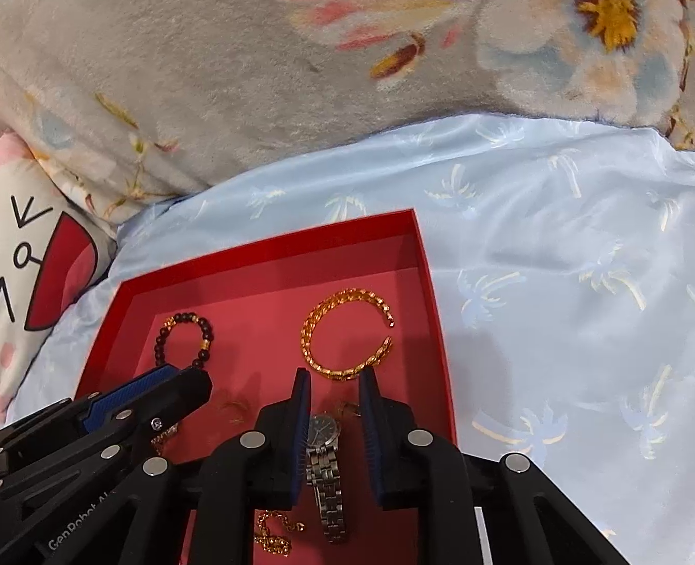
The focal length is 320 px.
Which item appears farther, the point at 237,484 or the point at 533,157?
the point at 533,157

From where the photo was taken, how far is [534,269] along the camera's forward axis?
0.178 m

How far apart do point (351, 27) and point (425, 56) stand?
0.207 ft

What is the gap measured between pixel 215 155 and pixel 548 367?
0.357m

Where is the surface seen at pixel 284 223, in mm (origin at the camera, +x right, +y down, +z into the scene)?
(-51, -48, 254)

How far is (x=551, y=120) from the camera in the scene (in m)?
0.223

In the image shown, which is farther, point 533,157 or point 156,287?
point 156,287

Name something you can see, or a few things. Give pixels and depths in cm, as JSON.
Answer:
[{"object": "silver watch", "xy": [326, 474], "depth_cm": 12.8}]

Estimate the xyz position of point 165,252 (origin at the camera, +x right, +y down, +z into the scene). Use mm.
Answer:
(-183, -33, 285)

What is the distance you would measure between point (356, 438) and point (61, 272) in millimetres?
476

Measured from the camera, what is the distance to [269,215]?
0.889 ft

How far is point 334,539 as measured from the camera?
113 millimetres

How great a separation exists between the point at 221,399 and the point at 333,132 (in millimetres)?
253

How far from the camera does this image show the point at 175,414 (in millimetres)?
104

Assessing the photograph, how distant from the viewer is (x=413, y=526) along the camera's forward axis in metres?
0.113

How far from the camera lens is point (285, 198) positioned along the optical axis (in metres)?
0.280

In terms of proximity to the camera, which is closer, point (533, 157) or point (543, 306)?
point (543, 306)

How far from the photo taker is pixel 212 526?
1.78 inches
